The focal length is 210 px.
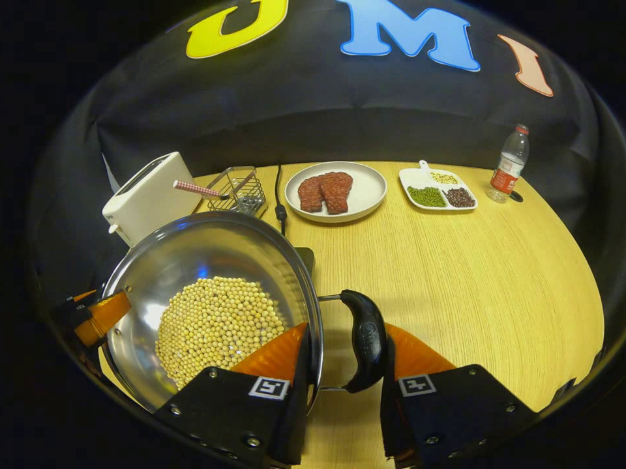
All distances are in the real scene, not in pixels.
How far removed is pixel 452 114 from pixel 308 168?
0.404 m

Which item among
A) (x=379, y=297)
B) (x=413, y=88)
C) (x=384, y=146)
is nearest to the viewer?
(x=379, y=297)

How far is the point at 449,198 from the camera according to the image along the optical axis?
14.18 inches

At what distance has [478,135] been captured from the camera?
378mm

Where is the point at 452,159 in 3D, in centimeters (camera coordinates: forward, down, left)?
(46.1, -24.7, -38.4)

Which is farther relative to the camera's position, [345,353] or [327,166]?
[327,166]

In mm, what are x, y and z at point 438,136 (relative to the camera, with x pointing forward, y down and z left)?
(420, -296, -315)

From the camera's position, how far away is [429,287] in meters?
0.253

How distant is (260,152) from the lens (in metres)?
0.536

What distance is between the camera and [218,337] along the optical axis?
0.574 feet

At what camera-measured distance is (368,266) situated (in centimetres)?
30.0

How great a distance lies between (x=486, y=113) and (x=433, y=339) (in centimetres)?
60.9

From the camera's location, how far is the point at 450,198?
35.9 centimetres

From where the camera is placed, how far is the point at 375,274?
28.8 centimetres

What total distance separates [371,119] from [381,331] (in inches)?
20.00

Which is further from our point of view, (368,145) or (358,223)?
(368,145)

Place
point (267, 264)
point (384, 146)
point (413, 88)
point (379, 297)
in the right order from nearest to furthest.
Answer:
point (267, 264) < point (379, 297) < point (413, 88) < point (384, 146)

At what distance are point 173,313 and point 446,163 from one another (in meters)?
0.699

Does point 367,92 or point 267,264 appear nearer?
point 267,264

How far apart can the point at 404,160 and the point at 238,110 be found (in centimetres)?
47.0

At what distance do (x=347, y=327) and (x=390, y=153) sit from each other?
485 mm

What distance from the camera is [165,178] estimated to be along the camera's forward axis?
336mm

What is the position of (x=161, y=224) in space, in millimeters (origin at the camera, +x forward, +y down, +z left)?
(342, -25, 306)
